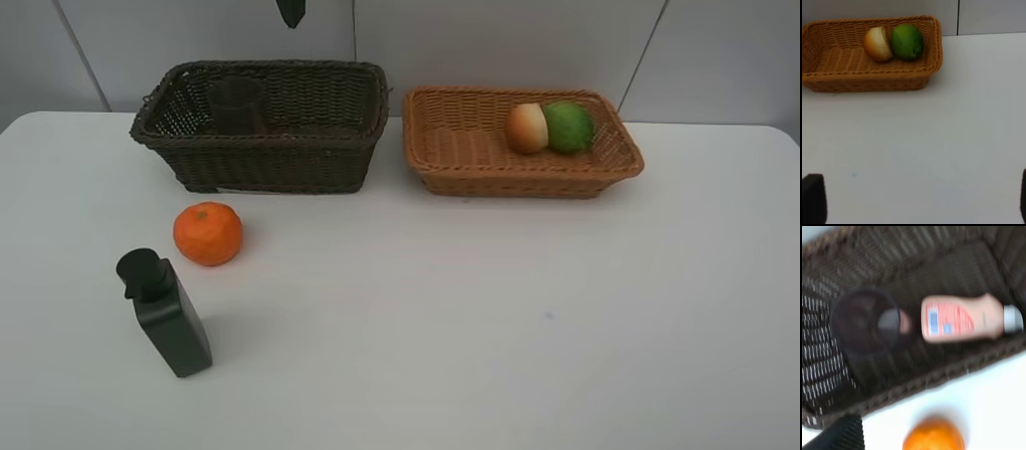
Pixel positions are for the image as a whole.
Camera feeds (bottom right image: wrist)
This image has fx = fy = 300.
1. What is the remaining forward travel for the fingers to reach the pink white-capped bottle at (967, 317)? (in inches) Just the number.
8.8
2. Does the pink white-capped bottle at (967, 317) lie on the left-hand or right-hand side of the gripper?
right
